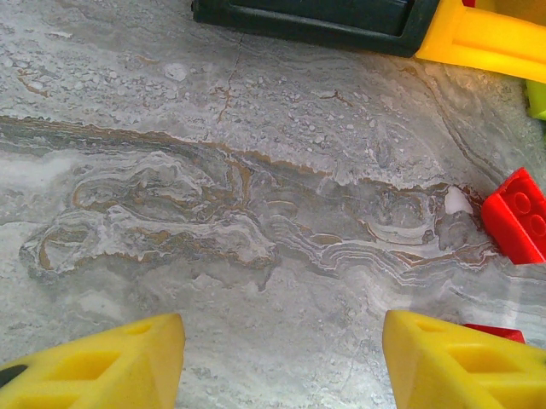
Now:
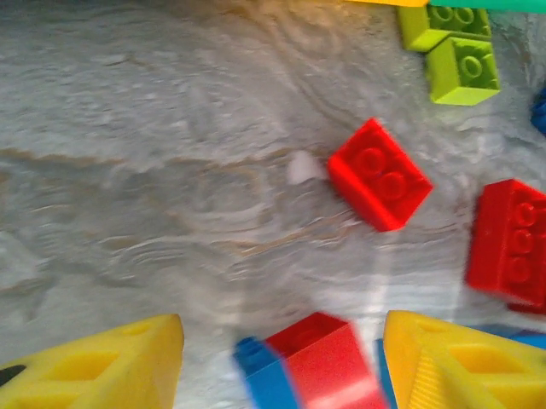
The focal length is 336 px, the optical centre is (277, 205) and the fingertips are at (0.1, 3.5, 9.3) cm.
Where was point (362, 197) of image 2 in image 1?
[513, 231]
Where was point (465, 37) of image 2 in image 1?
out of view
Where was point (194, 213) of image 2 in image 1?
[377, 224]
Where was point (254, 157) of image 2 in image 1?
[421, 186]
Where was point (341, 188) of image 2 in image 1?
[488, 222]
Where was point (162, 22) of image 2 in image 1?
[358, 71]
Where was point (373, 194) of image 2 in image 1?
[523, 230]
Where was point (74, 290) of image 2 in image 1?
[292, 272]
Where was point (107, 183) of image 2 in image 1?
[318, 190]
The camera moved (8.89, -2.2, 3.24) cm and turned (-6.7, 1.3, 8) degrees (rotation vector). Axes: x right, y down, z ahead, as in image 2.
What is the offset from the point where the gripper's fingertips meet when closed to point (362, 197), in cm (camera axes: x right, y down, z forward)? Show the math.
In image 1: (513, 231)
Lens distortion: small
Corrected for the turn = (513, 231) rotated by (6.7, -1.3, -8) degrees = (501, 160)
Disparity in x = 501 - 362 = 139 px
Pixels from centre = 501 - 277 = 224 px
Depth = (focal length * move right - pixels from centre * move ahead) / disparity = (336 * 8.89 - 224 * 3.24) / 139 = (2987.04 - 725.76) / 139 = 2261.28 / 139 = 16.3 cm
Right of the camera = (x - centre x) * depth / focal length = (362 - 277) * 16.3 / 336 = 4.1 cm
Down from the camera = (y - centre y) * depth / focal length = (197 - 205) * 16.3 / 336 = -0.4 cm
From the fingertips = (right, down, depth) - fingertips = (4.1, -0.4, 16.3) - (0.1, 3.5, 9.3) = (4.0, -3.9, 7.0) cm
Between the fingers? no
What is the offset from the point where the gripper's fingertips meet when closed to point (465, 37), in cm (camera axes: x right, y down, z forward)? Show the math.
In image 1: out of view, so can't triangulate
Estimated depth: about 19.4 cm
Right of the camera: about 11.0 cm
Down from the camera: about -9.8 cm
From the fingertips = (right, down, depth) - fingertips = (11.0, -9.8, 19.4) - (0.1, 3.5, 9.3) = (10.9, -13.3, 10.1) cm
Between the fingers? no
